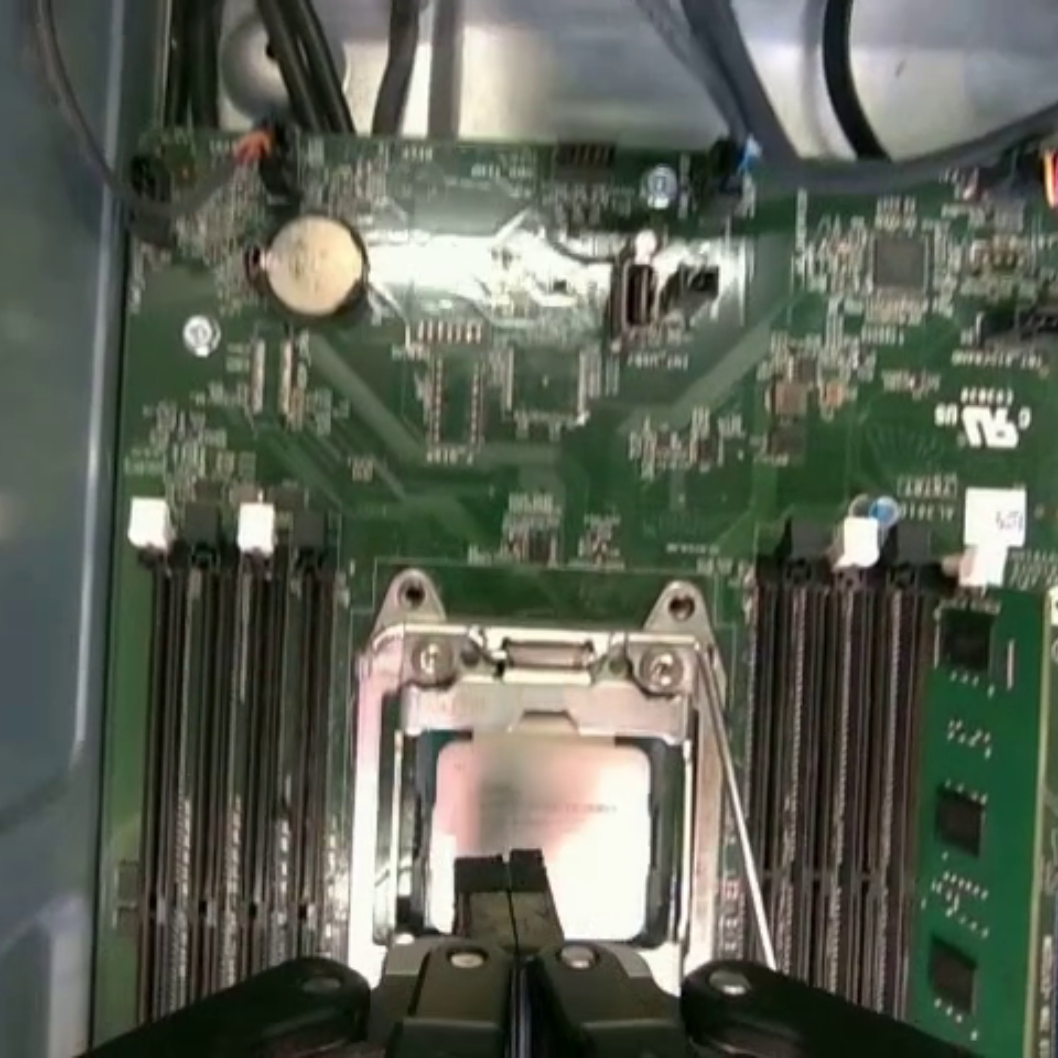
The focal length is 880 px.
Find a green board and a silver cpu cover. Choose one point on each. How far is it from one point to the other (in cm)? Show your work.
Green board: pixel (503, 441), depth ≈ 18.3 cm
Silver cpu cover: pixel (556, 739), depth ≈ 17.4 cm
Difference in the image plane ≈ 6.1 cm
Depth difference = 18.3 - 17.4 = 0.9 cm
Straight-line distance = sqrt(difference in the image plane^2 + depth difference^2) = sqrt(6.1^2 + 0.9^2) = 6.2 cm
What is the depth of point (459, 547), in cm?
18.2
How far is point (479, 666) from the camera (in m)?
0.18
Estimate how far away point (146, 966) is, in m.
0.18
